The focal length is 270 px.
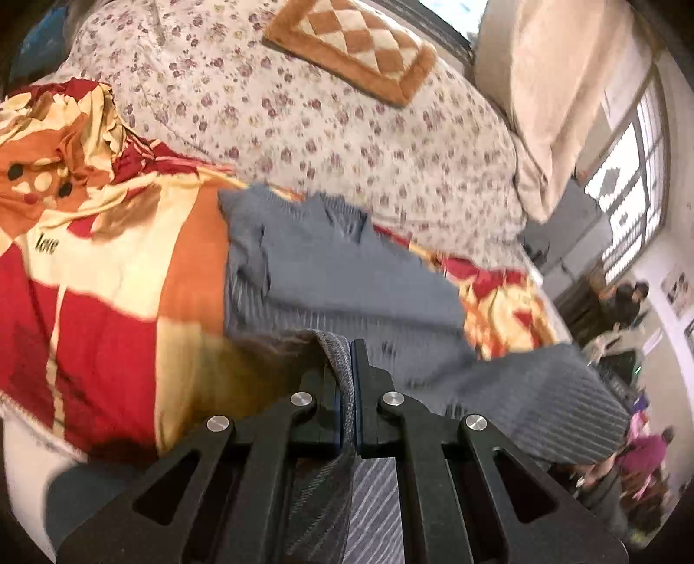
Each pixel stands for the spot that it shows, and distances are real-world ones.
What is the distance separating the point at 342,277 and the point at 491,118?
75.3 centimetres

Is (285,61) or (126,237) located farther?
(285,61)

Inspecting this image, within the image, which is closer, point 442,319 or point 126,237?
point 126,237

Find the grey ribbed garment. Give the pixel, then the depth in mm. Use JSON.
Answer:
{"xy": [347, 278], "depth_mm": 383}

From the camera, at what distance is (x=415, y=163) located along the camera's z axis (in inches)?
25.97

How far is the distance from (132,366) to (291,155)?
49.4 cm

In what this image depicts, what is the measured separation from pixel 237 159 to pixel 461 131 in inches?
24.15

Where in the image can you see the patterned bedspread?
[100,304]

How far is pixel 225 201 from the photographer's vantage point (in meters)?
0.34

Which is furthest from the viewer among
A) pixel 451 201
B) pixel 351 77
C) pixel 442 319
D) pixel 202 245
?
pixel 451 201

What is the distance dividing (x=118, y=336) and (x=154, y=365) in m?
0.05

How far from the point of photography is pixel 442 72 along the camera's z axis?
1.754 ft

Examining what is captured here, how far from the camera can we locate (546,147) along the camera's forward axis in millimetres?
760

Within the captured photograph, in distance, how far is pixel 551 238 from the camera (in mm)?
952

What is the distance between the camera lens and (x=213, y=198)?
15.12 inches

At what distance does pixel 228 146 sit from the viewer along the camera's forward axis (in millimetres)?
459

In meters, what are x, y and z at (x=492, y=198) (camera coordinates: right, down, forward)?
(0.515, -0.298, 0.787)

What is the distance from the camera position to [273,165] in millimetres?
509

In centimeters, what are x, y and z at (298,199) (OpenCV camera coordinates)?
(-9.7, -18.1, 54.4)
